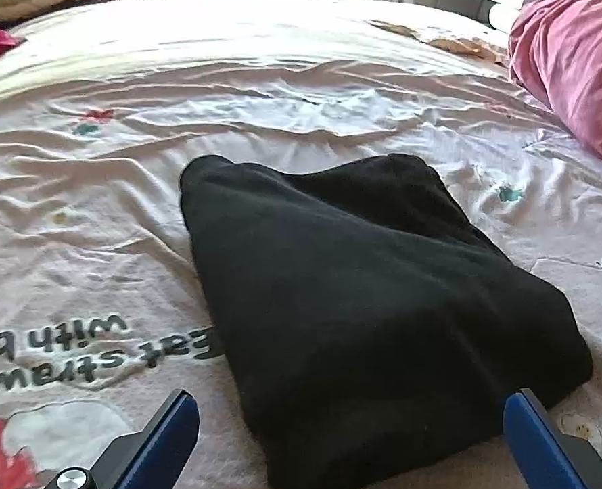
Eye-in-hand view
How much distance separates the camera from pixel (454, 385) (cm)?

~16.1 centimeters

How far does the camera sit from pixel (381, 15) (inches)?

~46.5 inches

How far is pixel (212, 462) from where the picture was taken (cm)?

~17.7 centimeters

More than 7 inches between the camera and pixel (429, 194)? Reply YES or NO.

YES

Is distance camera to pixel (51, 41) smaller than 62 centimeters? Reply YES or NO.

NO

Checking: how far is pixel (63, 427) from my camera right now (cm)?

~18.2 centimeters

